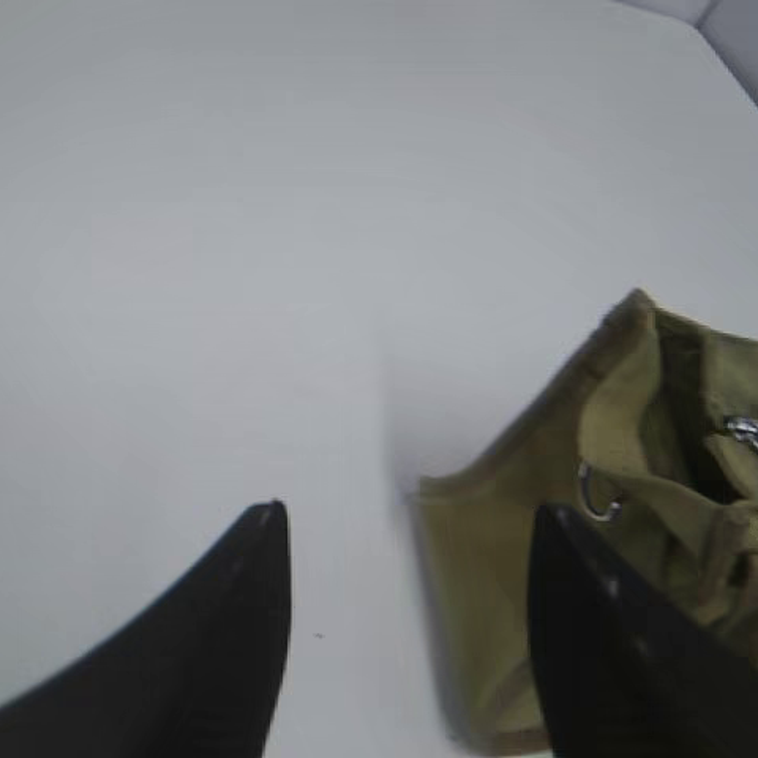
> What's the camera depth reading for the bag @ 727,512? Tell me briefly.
0.246m or so.
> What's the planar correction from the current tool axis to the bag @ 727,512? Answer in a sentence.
It's 0.101m right and 0.059m down in the gripper's frame.
